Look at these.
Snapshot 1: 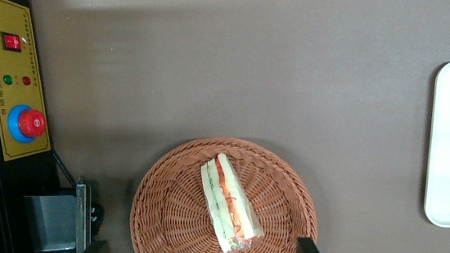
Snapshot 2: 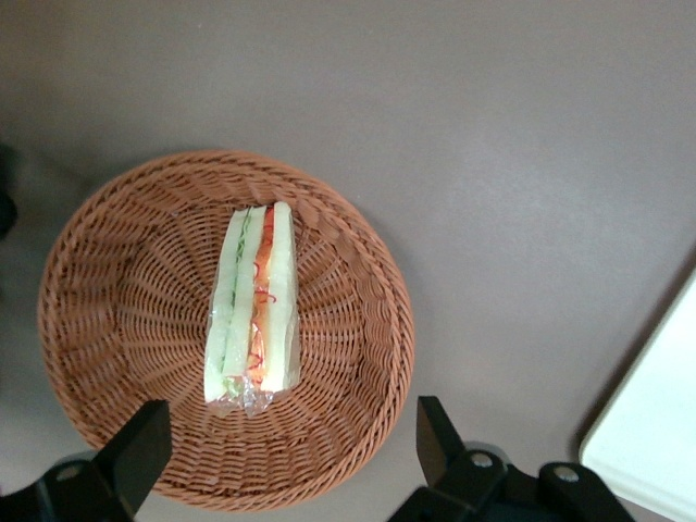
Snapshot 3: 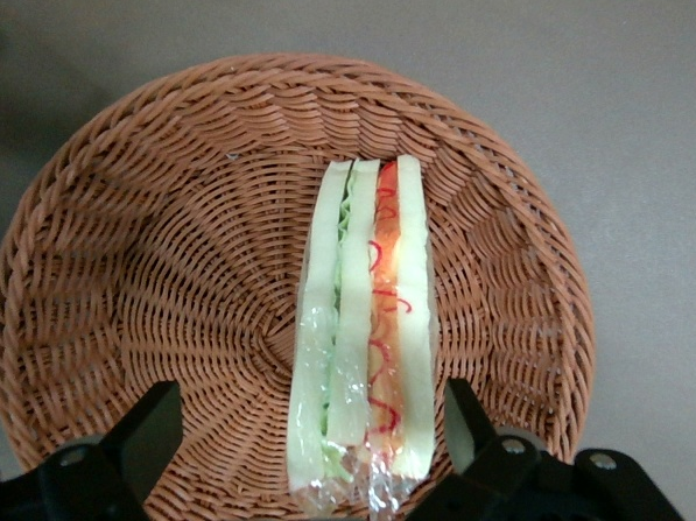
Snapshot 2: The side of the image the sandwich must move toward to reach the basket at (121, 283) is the left.
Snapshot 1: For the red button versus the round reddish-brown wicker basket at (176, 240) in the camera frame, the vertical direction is up.
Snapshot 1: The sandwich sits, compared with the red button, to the right in the photo.
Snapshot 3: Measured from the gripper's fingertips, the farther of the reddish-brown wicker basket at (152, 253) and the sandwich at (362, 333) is the reddish-brown wicker basket.
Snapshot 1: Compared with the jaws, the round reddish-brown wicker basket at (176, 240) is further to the left in the image.
